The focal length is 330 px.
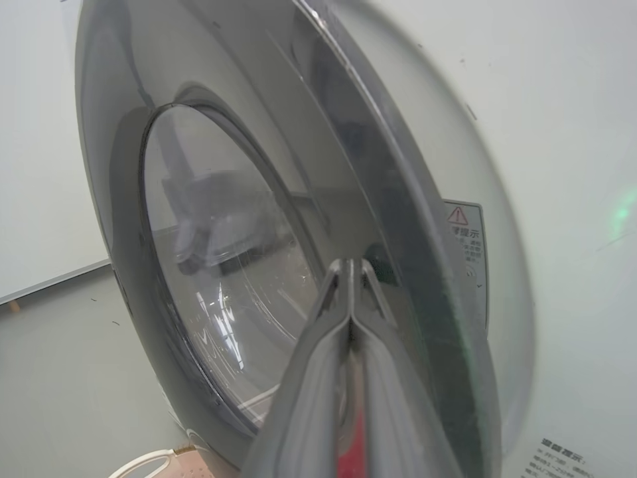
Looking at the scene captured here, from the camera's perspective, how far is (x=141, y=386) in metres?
0.729

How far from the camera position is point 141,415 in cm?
65.5

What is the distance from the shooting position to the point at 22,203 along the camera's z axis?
2.989 feet

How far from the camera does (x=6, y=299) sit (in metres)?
0.950

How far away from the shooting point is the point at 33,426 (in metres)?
0.626

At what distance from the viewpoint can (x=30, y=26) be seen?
824 mm

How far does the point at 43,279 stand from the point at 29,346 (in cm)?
22.6

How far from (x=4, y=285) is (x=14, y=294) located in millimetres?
36

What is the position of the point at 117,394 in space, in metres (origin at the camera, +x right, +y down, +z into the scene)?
(-0.444, 0.343, 0.707)

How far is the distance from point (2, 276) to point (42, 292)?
0.239 m

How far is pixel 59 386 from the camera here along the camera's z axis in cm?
72.4

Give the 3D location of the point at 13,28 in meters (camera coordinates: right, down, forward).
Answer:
(-0.724, -0.499, 0.800)

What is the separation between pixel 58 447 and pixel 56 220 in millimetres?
655

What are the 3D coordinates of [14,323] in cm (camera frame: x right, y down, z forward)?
(-90.9, 25.2, 97.0)

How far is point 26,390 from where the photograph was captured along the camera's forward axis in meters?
0.712

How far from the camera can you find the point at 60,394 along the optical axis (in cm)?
70.4
